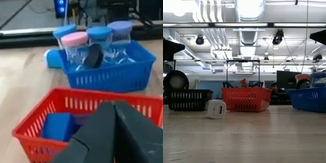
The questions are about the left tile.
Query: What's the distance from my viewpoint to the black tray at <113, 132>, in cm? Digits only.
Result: 8
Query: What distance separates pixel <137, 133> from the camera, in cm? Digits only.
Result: 8
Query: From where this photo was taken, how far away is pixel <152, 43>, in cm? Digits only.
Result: 70
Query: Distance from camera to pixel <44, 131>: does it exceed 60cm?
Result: No.
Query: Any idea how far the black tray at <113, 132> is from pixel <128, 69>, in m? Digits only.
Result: 0.39
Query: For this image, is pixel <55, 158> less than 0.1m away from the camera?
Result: Yes.
